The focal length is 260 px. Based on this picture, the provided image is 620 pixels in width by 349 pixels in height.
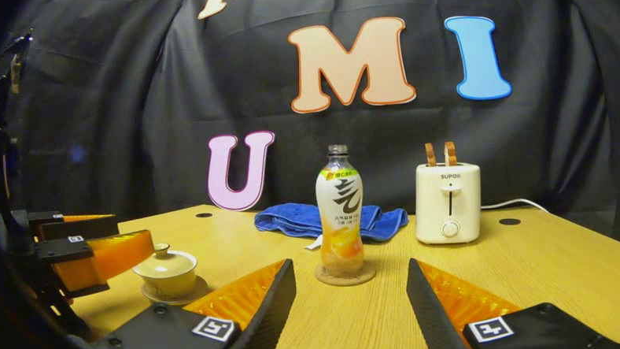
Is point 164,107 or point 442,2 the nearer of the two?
point 442,2

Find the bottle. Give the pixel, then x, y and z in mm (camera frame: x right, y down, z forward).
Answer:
(339, 212), at (36, 54, 310)

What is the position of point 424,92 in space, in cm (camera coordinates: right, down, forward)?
(29.1, -24.0, 56.4)

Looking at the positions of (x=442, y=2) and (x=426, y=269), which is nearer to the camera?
(x=426, y=269)

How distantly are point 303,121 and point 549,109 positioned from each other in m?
0.711

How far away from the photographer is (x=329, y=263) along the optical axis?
0.334 metres

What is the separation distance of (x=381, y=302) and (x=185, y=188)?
93.6 centimetres

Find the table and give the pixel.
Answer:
(561, 267)

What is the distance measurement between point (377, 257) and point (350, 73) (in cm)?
53.7

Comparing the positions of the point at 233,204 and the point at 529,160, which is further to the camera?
the point at 233,204

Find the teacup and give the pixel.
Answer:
(167,269)

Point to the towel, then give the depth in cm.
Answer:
(305, 220), 57.4 cm

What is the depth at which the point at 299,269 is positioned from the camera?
1.234ft

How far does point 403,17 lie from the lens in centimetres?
54.9

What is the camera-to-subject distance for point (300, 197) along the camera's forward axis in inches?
30.68

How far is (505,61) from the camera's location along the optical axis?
0.441m

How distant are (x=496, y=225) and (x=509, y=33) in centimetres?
59.3

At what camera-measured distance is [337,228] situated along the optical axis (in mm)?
317

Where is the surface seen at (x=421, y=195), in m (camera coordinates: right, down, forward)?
(0.193, 0.045, 0.407)

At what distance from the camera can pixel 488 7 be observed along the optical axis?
0.423 meters

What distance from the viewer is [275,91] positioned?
76.0 centimetres
